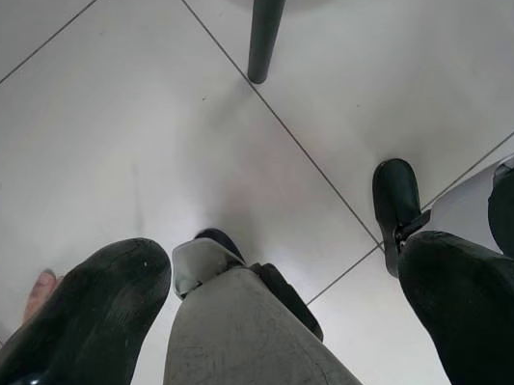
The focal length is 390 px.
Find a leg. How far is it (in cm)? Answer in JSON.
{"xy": [262, 23], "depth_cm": 42.1}
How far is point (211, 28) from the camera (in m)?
0.60
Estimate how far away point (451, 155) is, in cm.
63.2
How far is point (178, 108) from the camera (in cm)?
60.6
